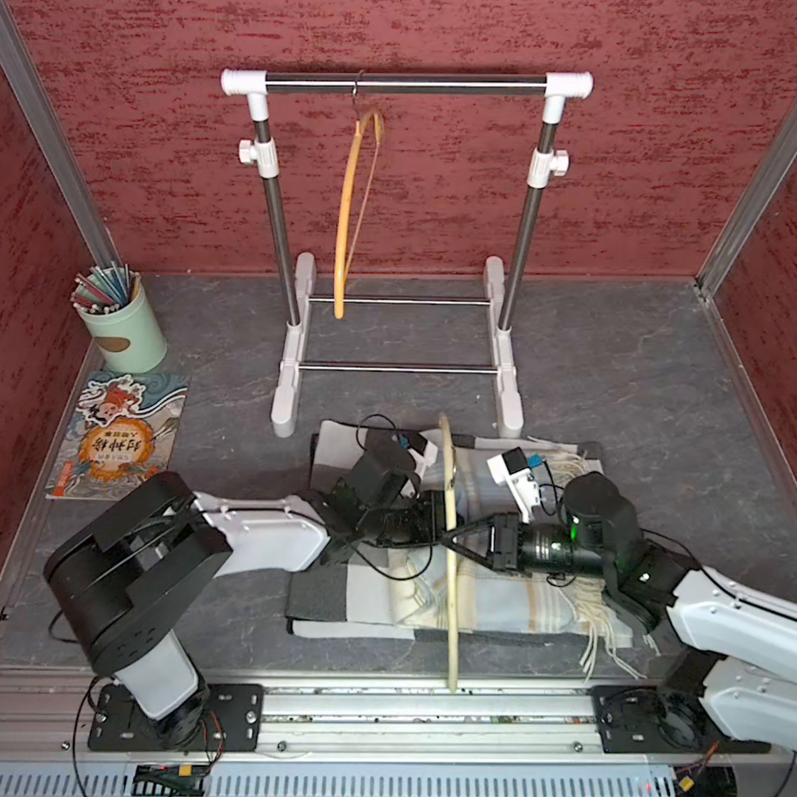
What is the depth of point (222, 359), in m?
1.11
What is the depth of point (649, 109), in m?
0.99
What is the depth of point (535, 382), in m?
1.08
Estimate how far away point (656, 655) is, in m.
0.80
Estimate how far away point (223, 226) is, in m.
1.18
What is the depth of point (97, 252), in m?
1.19
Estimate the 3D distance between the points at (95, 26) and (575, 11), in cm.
68.1
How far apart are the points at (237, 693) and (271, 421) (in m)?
0.37
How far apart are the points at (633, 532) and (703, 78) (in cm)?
70.7
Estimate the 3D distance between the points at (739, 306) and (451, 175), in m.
0.61
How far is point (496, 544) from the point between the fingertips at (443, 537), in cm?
7.7
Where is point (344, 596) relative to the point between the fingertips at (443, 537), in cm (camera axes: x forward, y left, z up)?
6.9, 12.8, -10.3
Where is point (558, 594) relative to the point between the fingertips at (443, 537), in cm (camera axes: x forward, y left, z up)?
5.2, -15.6, -9.3
